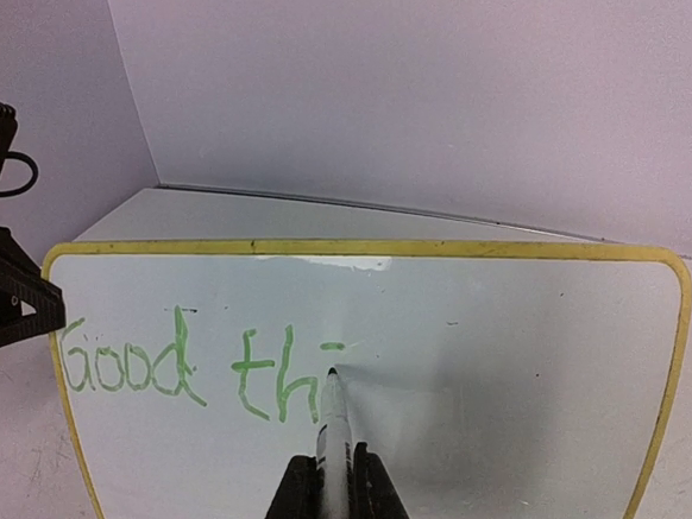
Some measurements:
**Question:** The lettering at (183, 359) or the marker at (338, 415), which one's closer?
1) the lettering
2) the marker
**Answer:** 2) the marker

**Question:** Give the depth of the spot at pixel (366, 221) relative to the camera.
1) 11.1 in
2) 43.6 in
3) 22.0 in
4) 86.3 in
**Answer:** 3) 22.0 in

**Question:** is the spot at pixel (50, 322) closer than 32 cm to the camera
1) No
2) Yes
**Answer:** 2) Yes

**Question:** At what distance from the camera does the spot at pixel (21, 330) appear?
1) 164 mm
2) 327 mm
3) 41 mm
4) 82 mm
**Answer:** 1) 164 mm

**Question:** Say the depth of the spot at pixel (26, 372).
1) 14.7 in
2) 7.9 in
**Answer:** 1) 14.7 in

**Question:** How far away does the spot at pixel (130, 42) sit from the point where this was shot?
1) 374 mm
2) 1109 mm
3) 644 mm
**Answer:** 3) 644 mm

